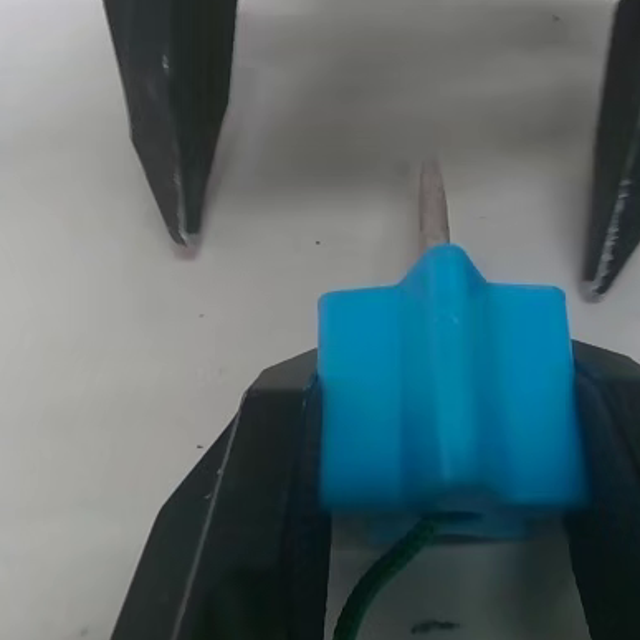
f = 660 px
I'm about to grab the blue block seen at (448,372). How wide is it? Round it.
Around 0.03 m.

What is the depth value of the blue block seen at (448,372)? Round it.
Around 0.07 m.

